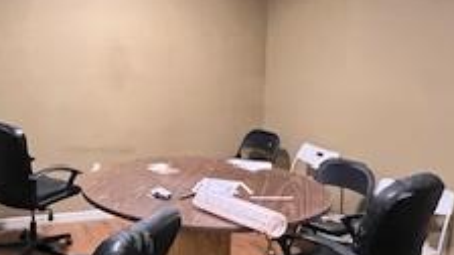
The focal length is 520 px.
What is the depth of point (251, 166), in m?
3.148
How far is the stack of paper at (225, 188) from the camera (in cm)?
261.3
